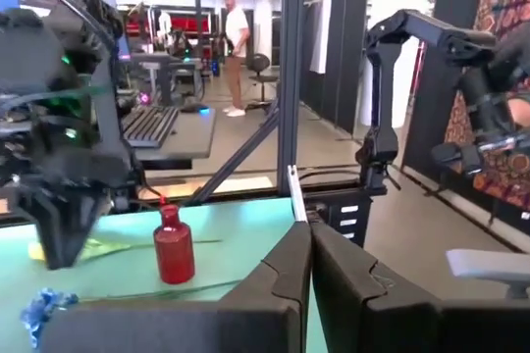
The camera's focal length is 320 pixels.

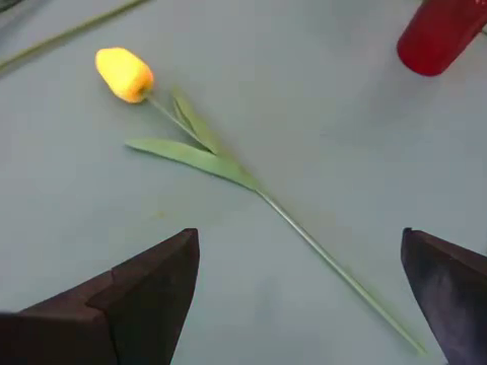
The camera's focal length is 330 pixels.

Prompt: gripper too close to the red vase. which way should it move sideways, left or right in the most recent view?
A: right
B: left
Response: B

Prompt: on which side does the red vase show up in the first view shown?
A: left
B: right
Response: A

